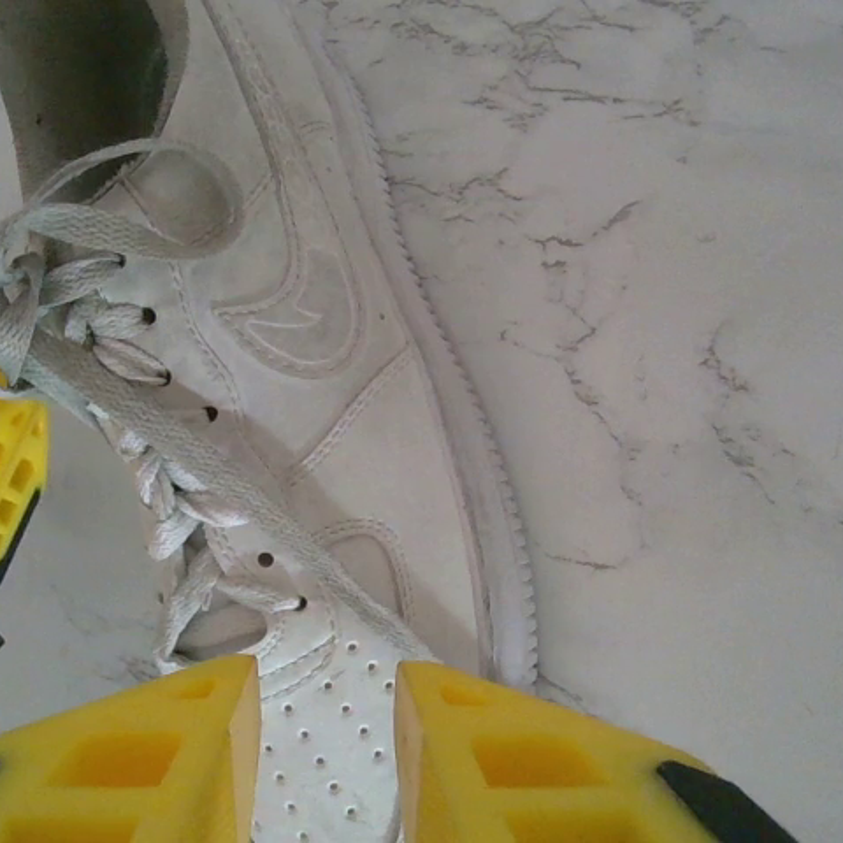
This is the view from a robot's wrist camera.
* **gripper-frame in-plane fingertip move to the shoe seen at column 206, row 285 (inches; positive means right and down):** (-1.1, -1.4)
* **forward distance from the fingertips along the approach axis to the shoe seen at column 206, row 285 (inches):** 3.4
